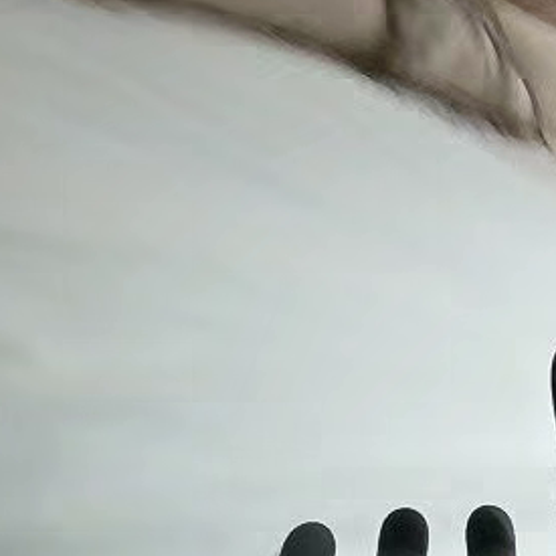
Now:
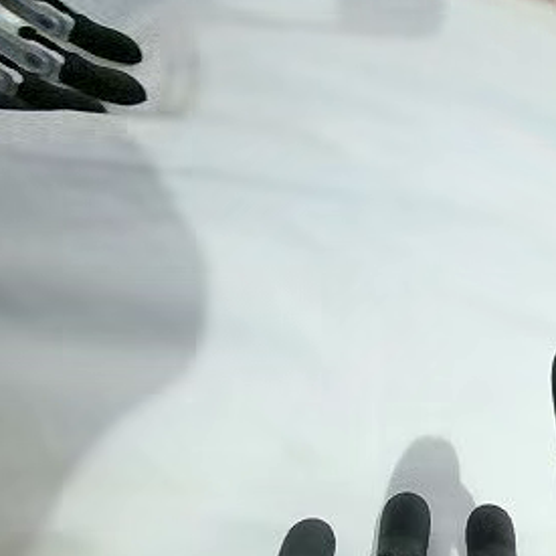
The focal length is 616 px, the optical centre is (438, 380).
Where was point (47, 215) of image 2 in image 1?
out of view
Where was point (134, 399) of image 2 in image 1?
out of view
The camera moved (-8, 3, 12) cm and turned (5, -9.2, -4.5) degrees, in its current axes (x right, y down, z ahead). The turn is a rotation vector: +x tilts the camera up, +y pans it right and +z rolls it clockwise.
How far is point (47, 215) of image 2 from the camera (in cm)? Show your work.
In image 1: out of view, so can't triangulate
Depth: about 18.1 cm
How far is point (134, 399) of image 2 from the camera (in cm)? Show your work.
In image 1: out of view, so can't triangulate
Depth: about 16.4 cm
